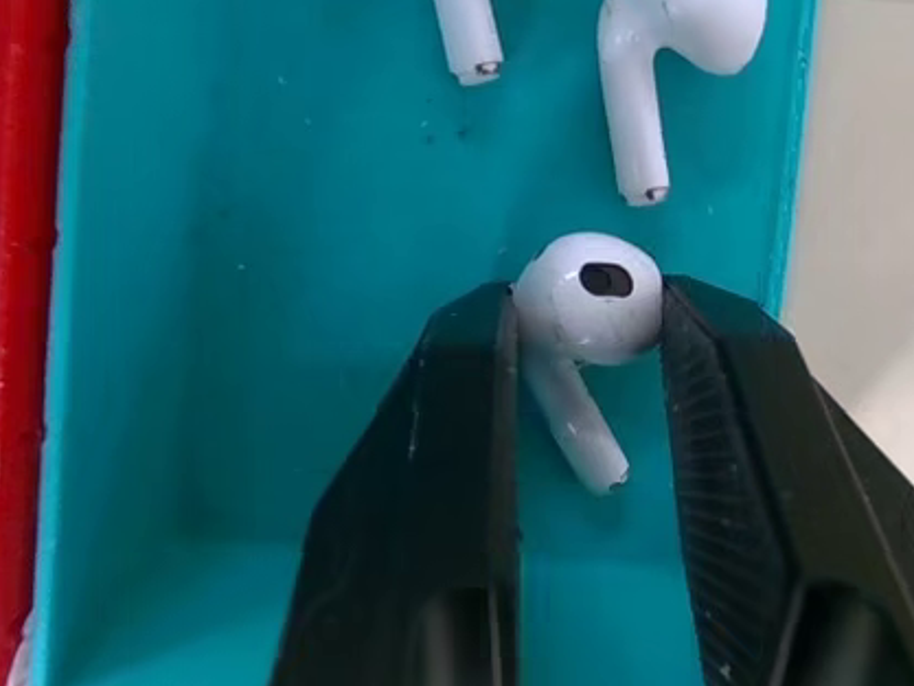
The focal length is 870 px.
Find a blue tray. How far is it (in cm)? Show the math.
Position in the image: (283, 183)
Edges: (60, 190), (786, 237)
Size in pixels = √((786 - 60)² + (237 - 190)²) = 728 px
Real size ≈ 8.8 cm
Depth = focal length · real size / size in pixels = 870 · 8.8 / 728 = 10.5 cm
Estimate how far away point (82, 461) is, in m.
0.084
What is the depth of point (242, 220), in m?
0.113
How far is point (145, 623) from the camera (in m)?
0.092
